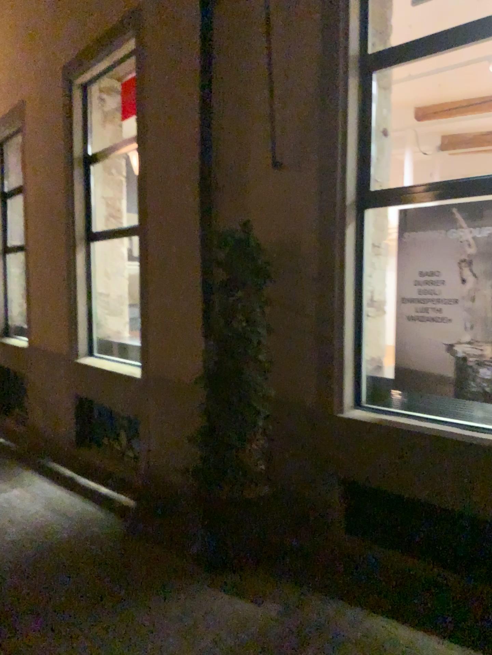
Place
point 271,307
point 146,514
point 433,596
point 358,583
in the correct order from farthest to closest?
point 146,514
point 271,307
point 358,583
point 433,596

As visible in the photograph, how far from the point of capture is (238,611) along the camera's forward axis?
2.91 m

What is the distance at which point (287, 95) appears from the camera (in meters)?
3.63

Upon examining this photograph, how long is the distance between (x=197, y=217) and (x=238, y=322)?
116 cm

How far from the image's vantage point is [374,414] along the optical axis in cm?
343

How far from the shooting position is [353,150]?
344 cm

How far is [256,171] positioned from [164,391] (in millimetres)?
1993

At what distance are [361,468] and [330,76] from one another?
2439mm

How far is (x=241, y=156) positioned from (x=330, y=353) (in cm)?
157

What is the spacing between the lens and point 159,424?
471 centimetres

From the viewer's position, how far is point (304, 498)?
3.60 metres

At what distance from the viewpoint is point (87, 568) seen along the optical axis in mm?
3479

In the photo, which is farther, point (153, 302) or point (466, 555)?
point (153, 302)

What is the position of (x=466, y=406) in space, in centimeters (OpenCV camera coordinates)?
(127, 50, 315)

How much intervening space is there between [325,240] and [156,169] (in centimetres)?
187

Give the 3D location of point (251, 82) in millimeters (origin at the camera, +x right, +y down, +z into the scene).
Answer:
(43, -1673, 3859)

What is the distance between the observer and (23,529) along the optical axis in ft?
13.4

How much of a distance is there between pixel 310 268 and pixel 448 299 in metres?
0.89

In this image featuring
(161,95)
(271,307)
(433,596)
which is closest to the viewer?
(433,596)

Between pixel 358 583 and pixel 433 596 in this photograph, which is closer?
pixel 433 596

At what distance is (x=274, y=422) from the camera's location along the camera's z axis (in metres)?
3.72

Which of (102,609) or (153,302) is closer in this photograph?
(102,609)

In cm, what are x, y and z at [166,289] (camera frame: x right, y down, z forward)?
(-65, -26, 459)
